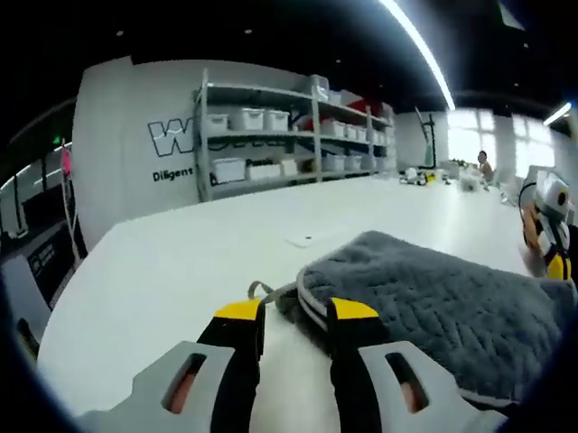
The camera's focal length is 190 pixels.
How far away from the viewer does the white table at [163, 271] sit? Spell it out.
Twenty-three centimetres.
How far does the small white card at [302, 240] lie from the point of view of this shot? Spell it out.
Thirty-three centimetres.
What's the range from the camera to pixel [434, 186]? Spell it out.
Ninety-three centimetres.
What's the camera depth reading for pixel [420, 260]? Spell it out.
Seventeen centimetres.
